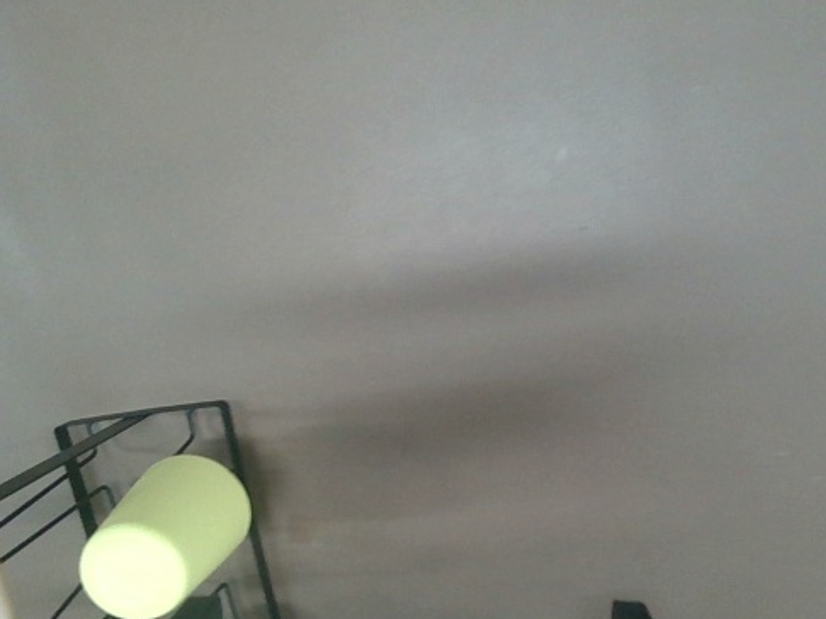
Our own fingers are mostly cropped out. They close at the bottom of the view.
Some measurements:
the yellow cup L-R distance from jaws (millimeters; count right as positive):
-146
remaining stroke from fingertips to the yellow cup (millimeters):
198
